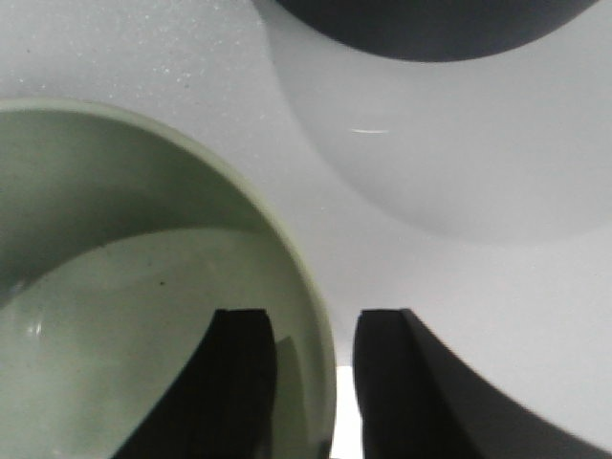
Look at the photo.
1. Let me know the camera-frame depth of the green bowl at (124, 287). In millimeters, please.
About 163 mm.
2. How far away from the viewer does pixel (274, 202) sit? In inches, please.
About 6.6 in.
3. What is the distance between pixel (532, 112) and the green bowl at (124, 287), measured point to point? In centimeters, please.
About 15.8 cm.
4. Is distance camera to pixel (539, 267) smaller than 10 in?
Yes.
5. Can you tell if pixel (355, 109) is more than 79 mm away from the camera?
Yes.
